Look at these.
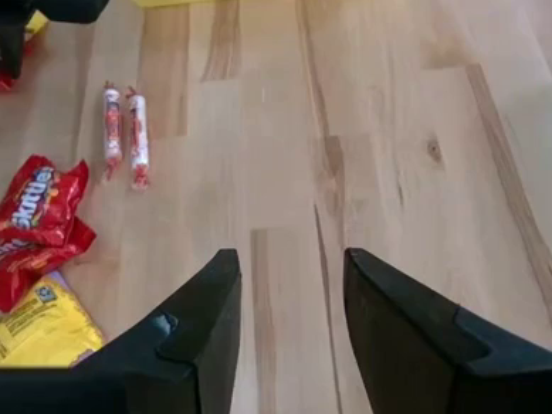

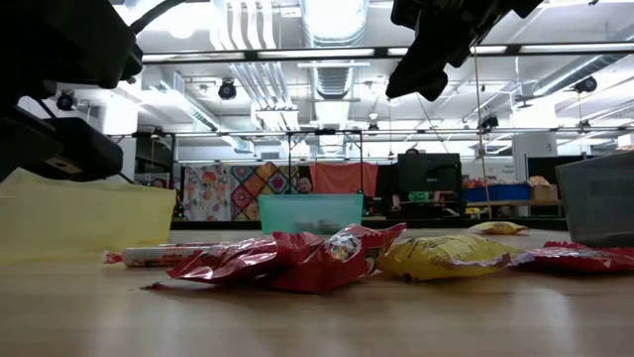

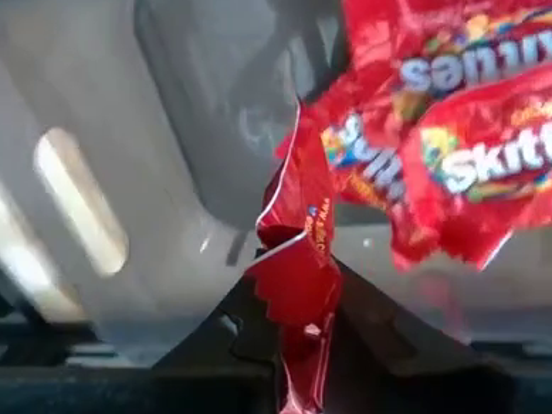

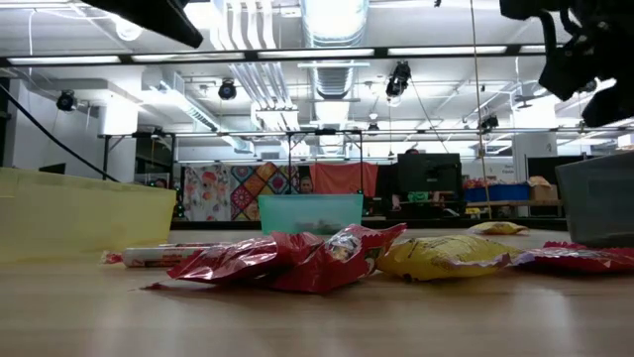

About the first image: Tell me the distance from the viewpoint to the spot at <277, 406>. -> roughly 10.2 inches
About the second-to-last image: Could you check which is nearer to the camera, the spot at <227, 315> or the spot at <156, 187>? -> the spot at <227, 315>
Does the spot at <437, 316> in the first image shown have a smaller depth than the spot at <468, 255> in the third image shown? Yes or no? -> yes
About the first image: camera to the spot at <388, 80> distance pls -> roughly 13.5 inches
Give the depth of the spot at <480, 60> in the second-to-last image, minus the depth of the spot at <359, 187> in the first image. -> -6.8 inches
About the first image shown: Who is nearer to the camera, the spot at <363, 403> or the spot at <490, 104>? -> the spot at <363, 403>
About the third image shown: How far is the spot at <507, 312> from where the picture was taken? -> roughly 8.6 inches
